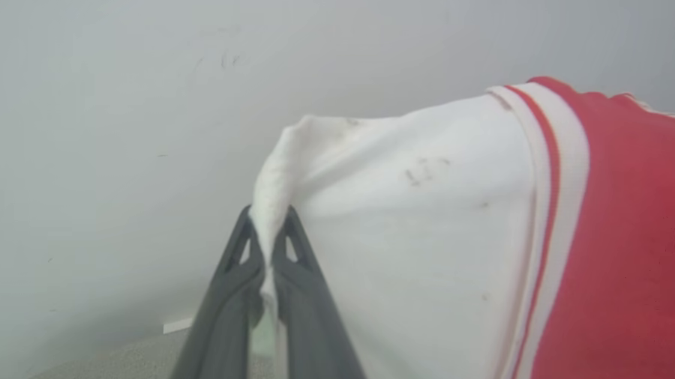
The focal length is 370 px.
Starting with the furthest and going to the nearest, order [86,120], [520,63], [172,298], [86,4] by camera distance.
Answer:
[172,298], [520,63], [86,120], [86,4]

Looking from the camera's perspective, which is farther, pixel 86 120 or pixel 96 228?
pixel 96 228

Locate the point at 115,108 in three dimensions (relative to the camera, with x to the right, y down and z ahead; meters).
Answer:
(-0.240, -0.089, 0.369)

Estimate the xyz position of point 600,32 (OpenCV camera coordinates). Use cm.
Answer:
(30.0, -18.1, 45.3)

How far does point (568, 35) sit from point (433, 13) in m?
0.17

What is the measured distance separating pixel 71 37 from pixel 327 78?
259 mm

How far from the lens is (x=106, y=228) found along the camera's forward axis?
468 mm

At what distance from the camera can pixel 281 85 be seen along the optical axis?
15.74 inches

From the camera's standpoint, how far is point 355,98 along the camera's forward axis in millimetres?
430

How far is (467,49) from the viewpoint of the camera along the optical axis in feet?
1.40

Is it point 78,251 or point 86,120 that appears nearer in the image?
point 86,120

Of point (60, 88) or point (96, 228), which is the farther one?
point (96, 228)

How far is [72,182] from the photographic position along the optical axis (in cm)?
41.2

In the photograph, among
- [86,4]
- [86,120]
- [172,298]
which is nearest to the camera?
[86,4]

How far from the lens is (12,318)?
52.8 centimetres

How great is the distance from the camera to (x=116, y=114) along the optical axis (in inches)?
14.70

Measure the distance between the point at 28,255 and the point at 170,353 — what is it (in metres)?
0.28

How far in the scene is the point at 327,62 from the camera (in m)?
0.40

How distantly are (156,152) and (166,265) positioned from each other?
207 mm

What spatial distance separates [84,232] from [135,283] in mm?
126

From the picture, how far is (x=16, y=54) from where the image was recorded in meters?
0.31

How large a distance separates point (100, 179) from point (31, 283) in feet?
0.83

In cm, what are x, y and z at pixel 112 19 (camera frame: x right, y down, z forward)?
(-21.1, -16.2, 31.8)
